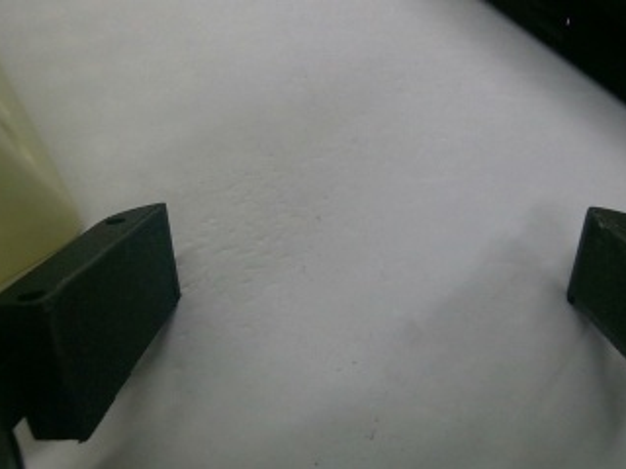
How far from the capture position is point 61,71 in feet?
0.417

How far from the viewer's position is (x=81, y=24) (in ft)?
0.444

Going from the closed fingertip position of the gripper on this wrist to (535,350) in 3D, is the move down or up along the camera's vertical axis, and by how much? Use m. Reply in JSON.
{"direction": "down", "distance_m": 0.019}

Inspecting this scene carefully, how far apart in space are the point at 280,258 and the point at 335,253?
13 mm

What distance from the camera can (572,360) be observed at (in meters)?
0.088

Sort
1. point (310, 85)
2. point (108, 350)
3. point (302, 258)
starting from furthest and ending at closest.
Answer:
point (310, 85)
point (302, 258)
point (108, 350)

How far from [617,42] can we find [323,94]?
0.314 ft

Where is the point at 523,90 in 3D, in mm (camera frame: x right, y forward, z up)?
(62, 120, 43)

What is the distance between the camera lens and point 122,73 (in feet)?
0.415

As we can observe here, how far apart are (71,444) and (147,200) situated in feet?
0.179

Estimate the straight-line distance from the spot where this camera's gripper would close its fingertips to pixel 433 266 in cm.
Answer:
1.6

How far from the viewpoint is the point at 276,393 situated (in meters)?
0.088

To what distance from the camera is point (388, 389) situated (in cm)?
8.7

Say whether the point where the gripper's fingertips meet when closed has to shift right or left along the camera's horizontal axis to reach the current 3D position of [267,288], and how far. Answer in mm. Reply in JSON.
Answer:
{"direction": "left", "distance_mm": 29}

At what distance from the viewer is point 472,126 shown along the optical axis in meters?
0.115

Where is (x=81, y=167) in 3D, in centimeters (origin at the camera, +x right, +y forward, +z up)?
(-5.9, 11.3, 1.7)

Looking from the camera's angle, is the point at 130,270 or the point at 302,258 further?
the point at 302,258

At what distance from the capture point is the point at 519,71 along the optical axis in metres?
0.123

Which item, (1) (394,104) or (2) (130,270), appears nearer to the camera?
(2) (130,270)

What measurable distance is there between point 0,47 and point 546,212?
0.531 feet

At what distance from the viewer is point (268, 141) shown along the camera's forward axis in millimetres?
115

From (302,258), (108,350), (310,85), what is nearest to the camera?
(108,350)

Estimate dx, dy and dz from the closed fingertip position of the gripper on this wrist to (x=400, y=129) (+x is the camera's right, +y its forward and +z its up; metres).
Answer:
(0.005, 0.004, 0.035)

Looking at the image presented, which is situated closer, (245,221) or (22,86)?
(245,221)

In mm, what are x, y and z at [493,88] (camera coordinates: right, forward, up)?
(53, 121, 43)

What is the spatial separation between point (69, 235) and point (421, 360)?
3.27 inches
